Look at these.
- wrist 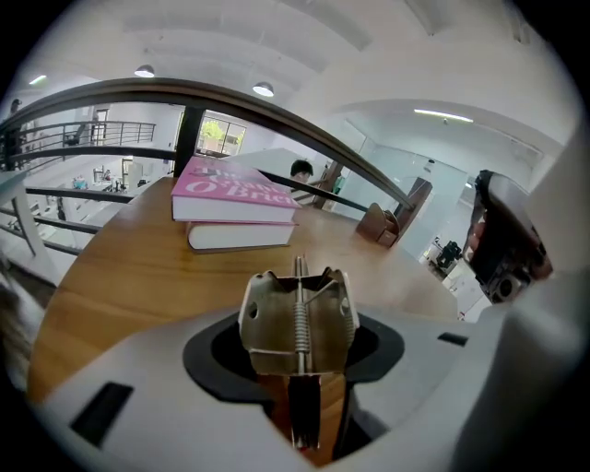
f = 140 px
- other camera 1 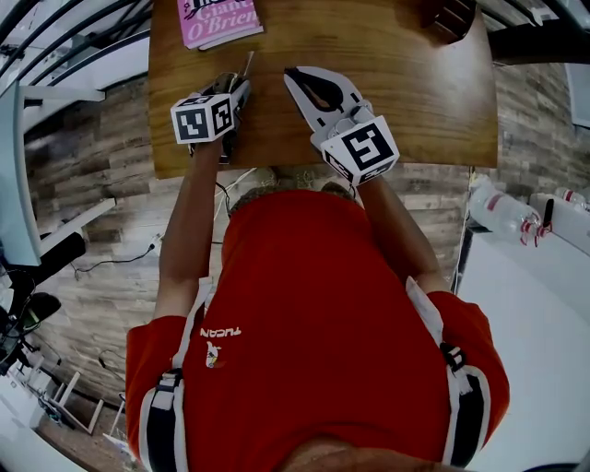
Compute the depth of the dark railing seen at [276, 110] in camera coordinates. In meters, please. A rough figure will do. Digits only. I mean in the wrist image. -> 0.35
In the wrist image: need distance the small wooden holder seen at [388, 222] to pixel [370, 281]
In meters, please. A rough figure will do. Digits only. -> 0.36
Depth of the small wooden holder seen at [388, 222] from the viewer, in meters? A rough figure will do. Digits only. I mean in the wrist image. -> 0.49
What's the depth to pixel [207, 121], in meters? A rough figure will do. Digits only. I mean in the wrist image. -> 4.48
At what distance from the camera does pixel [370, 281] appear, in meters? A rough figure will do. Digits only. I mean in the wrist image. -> 0.25
